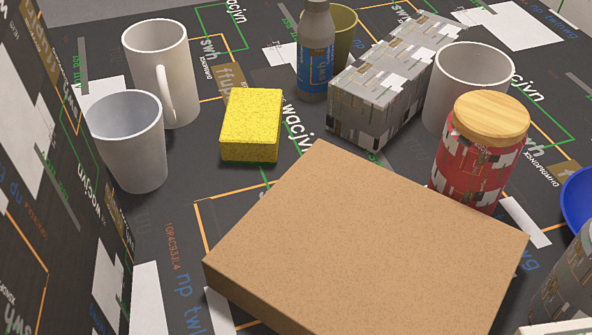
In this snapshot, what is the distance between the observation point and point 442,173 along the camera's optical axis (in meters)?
0.480

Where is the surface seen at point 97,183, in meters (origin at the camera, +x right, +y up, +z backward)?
(-0.157, -0.012, -0.388)

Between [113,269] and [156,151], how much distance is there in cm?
14.2

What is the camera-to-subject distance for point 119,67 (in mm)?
702

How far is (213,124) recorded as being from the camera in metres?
0.617

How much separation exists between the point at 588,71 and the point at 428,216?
41.4 cm

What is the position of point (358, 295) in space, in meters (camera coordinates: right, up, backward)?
(0.051, -0.105, -0.403)

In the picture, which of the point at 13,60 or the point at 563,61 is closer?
the point at 13,60

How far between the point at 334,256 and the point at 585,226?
0.641ft

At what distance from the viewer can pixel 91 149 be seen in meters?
0.383

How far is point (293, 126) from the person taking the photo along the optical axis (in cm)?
61.4

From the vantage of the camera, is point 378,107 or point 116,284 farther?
point 378,107

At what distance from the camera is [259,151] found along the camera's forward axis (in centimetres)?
54.9

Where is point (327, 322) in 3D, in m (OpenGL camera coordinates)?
(0.025, -0.122, -0.387)

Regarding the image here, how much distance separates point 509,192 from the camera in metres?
0.538

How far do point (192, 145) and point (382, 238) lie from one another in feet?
0.876

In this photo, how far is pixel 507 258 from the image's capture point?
428 millimetres

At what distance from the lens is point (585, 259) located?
0.347 metres

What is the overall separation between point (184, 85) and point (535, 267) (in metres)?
0.425

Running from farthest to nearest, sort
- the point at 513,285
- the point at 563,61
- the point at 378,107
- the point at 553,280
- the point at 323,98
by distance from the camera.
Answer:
the point at 563,61 → the point at 323,98 → the point at 378,107 → the point at 513,285 → the point at 553,280

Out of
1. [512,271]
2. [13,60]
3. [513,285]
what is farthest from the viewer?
[513,285]

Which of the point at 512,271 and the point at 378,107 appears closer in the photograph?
the point at 512,271

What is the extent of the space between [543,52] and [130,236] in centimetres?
63.0
